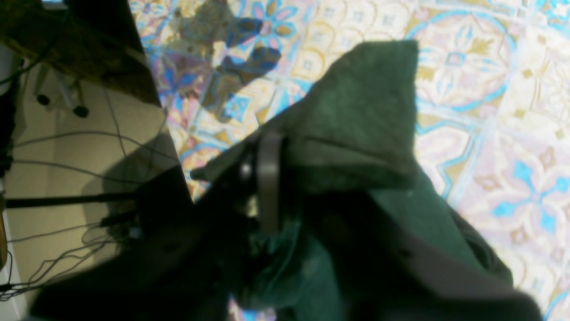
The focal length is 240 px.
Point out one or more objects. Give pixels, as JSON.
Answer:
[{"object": "T-shirt", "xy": [356, 111]}]

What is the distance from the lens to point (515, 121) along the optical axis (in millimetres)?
178

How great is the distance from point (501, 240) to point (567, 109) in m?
0.103

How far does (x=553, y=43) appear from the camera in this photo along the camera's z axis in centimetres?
17.3

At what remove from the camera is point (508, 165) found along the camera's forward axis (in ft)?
0.584

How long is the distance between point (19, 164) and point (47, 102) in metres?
0.496

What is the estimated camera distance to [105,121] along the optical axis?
1.436 meters

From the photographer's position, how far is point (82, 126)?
150.2cm

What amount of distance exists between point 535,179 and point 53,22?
105.5 cm

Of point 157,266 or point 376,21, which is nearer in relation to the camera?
point 157,266

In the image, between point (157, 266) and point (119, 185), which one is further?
point (119, 185)

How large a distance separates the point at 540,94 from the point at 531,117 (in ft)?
0.060

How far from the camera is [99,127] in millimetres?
1448

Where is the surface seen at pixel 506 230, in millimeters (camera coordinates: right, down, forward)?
(161, 51, 176)

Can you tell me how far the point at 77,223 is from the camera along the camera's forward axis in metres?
1.326

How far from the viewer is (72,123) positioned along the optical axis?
1532 millimetres

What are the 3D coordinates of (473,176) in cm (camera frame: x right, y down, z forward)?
(14.3, 1.2, 18.5)

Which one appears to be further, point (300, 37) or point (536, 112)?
point (300, 37)
